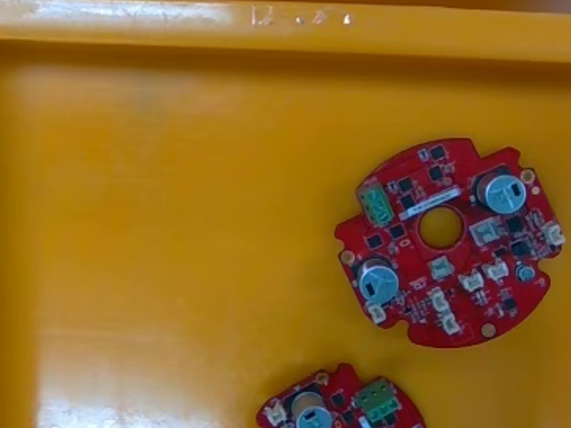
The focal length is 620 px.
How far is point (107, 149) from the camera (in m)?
0.273
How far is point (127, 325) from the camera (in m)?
0.292
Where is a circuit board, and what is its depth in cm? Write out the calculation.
Pixel: (496, 273)
Edges: (408, 149), (491, 337)
Size in pixels = sqrt((491 - 408)^2 + (337 - 149)^2) = 206 px
Real size ≈ 9.0 cm
Distance from the camera = focal length * real size / size in pixels = 620 * 9.0 / 206 = 27.1 cm
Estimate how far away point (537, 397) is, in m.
0.291
